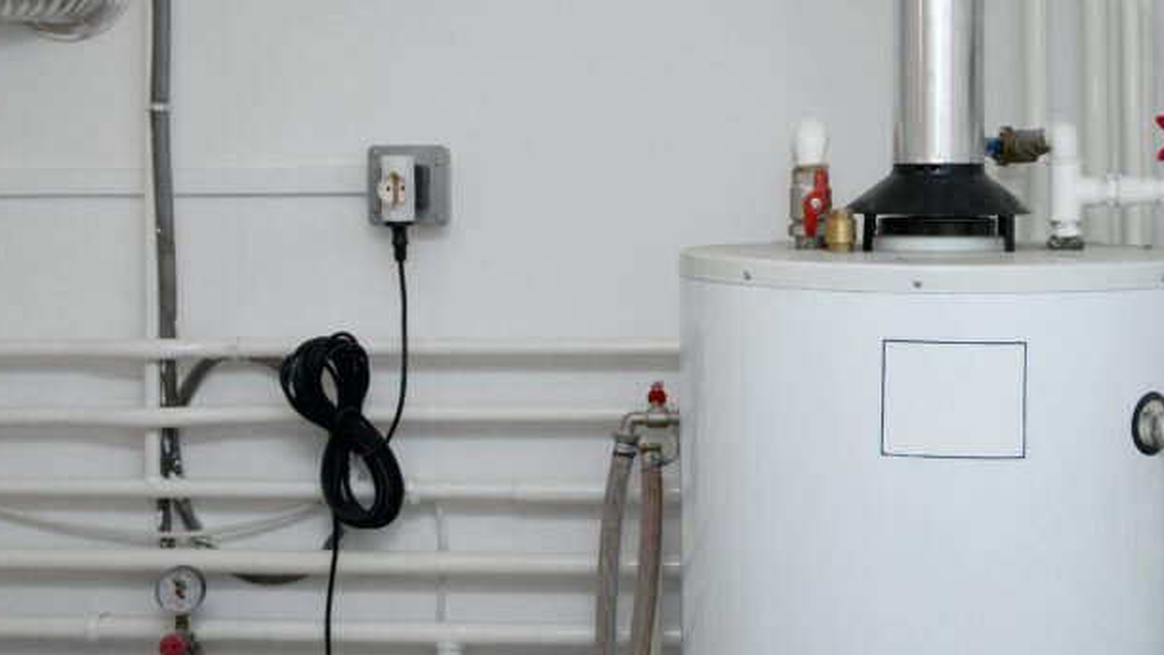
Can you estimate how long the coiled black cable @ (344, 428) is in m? It's about 0.24 m long.
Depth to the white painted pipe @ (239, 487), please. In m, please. Somewhere near 1.90 m.
